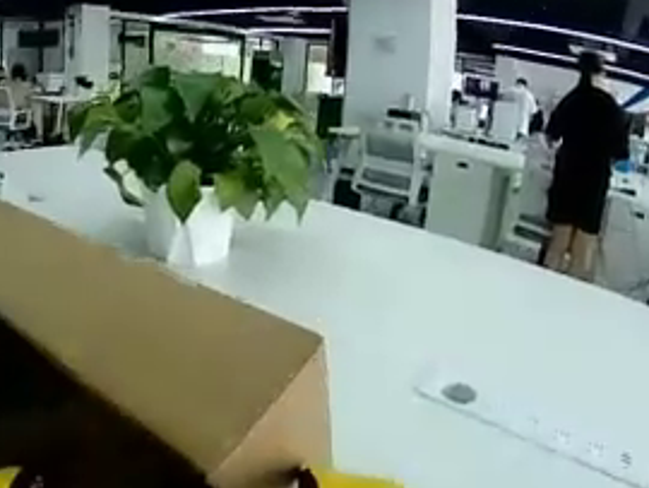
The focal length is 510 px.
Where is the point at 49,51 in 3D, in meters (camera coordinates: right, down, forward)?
(-3.422, -2.594, 5.553)

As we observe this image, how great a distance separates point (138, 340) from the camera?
11.1cm

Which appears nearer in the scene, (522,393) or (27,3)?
(522,393)

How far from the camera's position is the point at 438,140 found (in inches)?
129.73

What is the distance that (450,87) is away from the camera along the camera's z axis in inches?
226.62

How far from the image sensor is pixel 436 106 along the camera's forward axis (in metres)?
5.534

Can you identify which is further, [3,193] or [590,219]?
[590,219]

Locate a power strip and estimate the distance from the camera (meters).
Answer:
[537, 426], 0.480 meters

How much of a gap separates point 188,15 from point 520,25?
433.1cm

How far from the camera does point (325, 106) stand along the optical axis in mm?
5729

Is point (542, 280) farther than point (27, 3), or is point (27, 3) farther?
point (27, 3)

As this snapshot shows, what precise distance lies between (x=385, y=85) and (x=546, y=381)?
5296mm

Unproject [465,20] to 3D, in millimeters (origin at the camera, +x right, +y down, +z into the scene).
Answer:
(2109, -2951, 6314)

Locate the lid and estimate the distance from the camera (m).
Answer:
(87, 311), 0.119 m

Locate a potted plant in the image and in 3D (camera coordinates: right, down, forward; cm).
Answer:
(193, 143), at (-17.1, -13.6, 65.1)

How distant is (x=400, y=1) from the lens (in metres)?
5.232

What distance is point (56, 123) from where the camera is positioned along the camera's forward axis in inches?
195.29

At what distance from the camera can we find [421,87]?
533.6 cm

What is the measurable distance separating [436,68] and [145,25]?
3588 mm

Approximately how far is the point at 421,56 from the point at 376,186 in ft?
8.506
